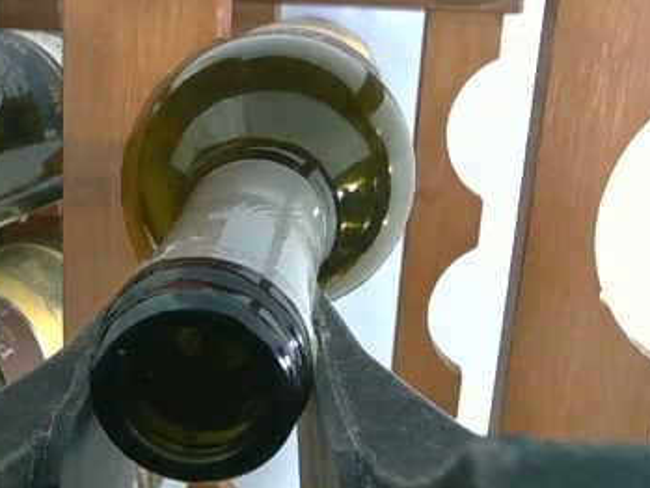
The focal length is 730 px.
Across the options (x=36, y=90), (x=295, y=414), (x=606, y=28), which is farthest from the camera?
(x=36, y=90)

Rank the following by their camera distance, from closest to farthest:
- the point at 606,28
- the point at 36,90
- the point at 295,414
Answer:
the point at 295,414 < the point at 606,28 < the point at 36,90

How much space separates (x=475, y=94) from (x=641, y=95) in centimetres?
25.7

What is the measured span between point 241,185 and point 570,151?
0.073 metres

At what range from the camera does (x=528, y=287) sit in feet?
0.574

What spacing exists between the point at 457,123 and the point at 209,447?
0.349 m

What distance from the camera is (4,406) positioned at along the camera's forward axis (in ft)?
0.267

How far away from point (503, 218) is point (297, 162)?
0.926 ft

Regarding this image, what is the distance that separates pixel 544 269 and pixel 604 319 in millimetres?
18

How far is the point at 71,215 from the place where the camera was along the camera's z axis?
167mm

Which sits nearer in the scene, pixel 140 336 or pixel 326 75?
pixel 140 336

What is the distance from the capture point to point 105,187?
0.164m

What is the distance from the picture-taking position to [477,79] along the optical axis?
0.411 meters

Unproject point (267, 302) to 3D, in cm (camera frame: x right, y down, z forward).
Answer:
(-0.8, 0.8, 10.3)

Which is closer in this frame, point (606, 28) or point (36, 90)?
point (606, 28)

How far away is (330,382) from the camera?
0.318 feet

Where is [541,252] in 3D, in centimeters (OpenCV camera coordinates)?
(4.9, 0.2, 17.3)

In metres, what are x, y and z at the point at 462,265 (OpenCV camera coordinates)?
(0.080, 0.012, 0.440)

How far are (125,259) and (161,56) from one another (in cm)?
4.8

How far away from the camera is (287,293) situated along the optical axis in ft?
0.365

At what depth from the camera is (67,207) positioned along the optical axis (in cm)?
16.7

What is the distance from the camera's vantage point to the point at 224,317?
0.316 ft

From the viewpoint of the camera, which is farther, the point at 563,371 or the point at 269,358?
the point at 563,371
